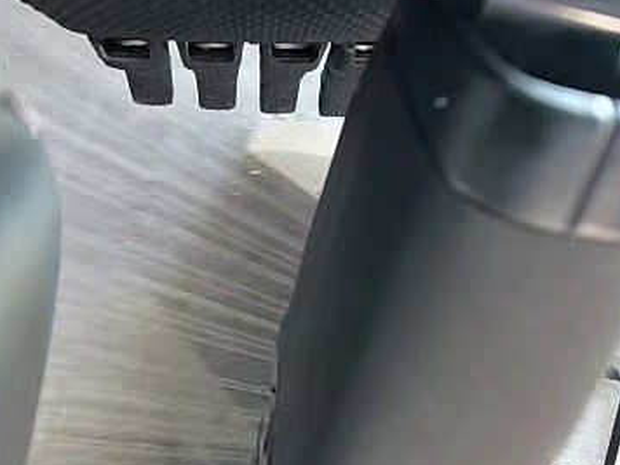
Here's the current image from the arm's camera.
Relative to the camera, the spot at pixel (262,138) sits at a depth of 82 centimeters.
Of the spot at pixel (425,202) and the spot at pixel (190,260), the camera is closer to the spot at pixel (425,202).
The Euclidean distance from the spot at pixel (190,260) to the spot at pixel (542,284) measures 76 centimeters.
Between the spot at pixel (542,284) and the spot at pixel (143,204), the lens is nearest to the spot at pixel (542,284).
Relative to the camera, the spot at pixel (422,161) sits at a depth of 5 centimeters.
In this image, the depth of the spot at pixel (575,201) is roughly 5 centimeters.
Measured point to point, the spot at pixel (262,138) and the spot at pixel (575,201) are 79 centimeters apart.
